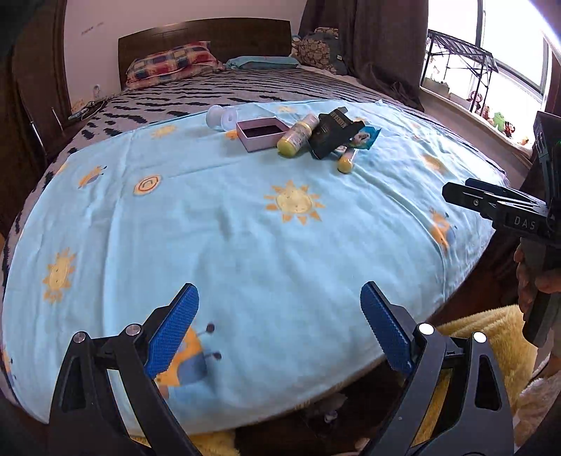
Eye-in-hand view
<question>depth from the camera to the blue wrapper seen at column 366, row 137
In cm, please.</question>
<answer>The camera is 28.2 cm from the blue wrapper seen at column 366, row 137.</answer>
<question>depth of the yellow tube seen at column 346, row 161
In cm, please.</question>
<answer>The camera is 27.3 cm from the yellow tube seen at column 346, row 161.</answer>
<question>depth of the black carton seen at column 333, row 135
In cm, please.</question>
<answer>The camera is 27.5 cm from the black carton seen at column 333, row 135.</answer>
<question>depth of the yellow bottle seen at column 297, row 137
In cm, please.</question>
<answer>The camera is 28.9 cm from the yellow bottle seen at column 297, row 137.</answer>
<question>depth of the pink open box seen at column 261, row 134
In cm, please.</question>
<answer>The camera is 33.5 cm from the pink open box seen at column 261, row 134.</answer>
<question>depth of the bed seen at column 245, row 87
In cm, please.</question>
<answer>The camera is 68.5 cm from the bed seen at column 245, row 87.</answer>
